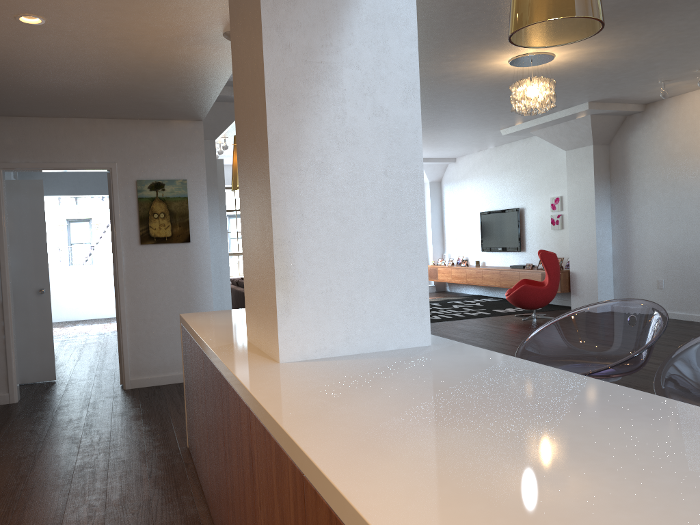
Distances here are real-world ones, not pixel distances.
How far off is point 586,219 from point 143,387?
272 inches

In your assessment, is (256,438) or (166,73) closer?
(256,438)

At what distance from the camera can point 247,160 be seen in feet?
8.08

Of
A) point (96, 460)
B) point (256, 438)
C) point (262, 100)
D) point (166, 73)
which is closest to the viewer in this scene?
point (256, 438)

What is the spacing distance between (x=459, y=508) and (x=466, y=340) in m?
6.62

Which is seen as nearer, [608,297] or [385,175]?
[385,175]

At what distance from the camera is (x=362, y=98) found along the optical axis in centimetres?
223

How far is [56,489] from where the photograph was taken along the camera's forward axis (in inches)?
131

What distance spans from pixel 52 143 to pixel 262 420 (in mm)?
4746

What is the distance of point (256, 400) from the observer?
1.65 m

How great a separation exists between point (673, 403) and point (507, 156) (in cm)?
1070

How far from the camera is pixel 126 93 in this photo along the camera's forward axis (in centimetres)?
469

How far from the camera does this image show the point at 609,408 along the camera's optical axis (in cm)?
141

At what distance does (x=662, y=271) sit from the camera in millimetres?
8422

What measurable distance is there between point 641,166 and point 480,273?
395 cm

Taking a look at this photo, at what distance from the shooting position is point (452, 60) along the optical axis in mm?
5927

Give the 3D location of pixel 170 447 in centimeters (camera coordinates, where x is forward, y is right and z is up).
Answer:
(392, -116, -120)

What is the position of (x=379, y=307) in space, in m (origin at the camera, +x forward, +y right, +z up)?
(2.26, 0.11, -0.17)

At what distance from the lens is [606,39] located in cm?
550

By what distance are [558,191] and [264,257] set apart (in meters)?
9.01

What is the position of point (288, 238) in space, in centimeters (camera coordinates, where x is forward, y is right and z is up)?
(214, -22, 8)

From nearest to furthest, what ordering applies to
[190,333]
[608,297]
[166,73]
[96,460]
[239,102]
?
[239,102] < [190,333] < [96,460] < [166,73] < [608,297]

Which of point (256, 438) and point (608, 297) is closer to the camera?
point (256, 438)
